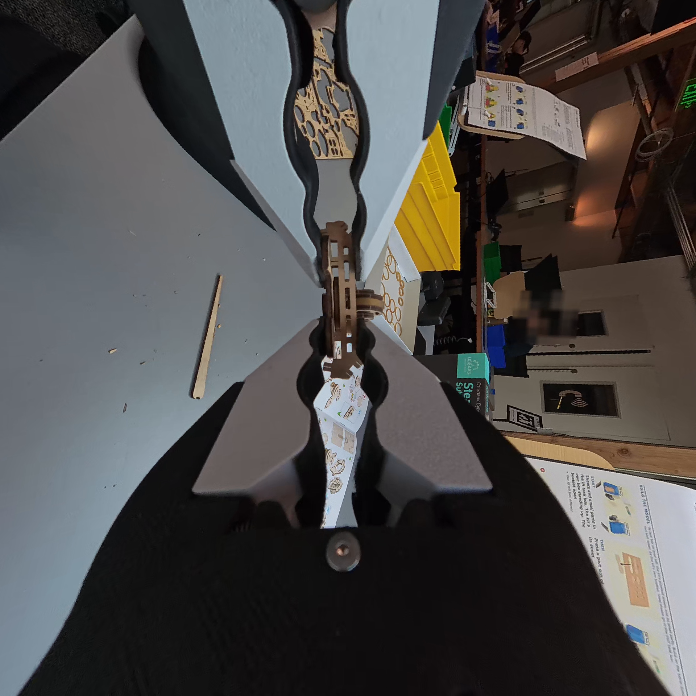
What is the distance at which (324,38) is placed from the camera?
41.2 cm

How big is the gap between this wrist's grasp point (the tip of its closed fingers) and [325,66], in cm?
45.6

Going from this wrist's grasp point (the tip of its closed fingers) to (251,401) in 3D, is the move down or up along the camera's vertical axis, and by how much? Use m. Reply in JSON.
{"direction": "down", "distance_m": 0.029}

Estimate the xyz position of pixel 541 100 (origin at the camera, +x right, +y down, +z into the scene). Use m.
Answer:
(0.690, -0.882, 1.040)

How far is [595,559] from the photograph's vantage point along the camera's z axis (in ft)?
1.392

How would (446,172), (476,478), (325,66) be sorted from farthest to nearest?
(446,172) → (325,66) → (476,478)

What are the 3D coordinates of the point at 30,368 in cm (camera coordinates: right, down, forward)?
(-16.7, 1.1, 15.3)

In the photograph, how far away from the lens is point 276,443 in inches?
2.92

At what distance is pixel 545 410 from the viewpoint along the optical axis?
4150 mm

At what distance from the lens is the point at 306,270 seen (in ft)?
0.451

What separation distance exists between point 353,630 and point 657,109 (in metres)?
7.216

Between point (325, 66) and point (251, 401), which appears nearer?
point (251, 401)

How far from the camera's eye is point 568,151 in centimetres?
98.3

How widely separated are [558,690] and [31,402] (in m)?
0.225

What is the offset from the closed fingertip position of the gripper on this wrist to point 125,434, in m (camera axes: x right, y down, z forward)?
(-0.141, 0.068, 0.034)

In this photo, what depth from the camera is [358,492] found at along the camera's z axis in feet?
1.379

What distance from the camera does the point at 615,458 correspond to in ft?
7.034

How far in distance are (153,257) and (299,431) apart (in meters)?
0.200

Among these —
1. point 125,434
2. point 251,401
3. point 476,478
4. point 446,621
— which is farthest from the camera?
point 125,434

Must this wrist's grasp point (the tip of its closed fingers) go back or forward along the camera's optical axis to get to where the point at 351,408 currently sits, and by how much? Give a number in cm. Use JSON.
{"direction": "forward", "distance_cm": 25.5}

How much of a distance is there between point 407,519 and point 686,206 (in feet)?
21.665

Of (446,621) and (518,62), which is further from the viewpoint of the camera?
(518,62)

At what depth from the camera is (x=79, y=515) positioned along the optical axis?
167mm

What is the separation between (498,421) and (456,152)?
2.867 meters

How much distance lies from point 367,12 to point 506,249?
435.4 cm

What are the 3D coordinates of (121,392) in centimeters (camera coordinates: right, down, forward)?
(-14.5, 2.9, 18.7)
